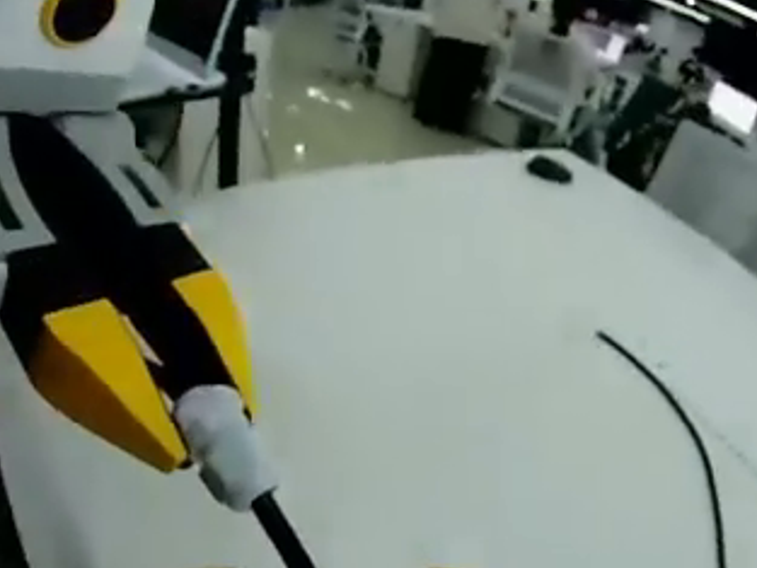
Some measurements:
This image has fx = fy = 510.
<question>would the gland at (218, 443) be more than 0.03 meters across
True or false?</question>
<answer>False</answer>
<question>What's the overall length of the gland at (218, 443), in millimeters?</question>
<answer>~31 millimeters</answer>
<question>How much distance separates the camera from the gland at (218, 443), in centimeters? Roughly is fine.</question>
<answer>~11 centimeters</answer>
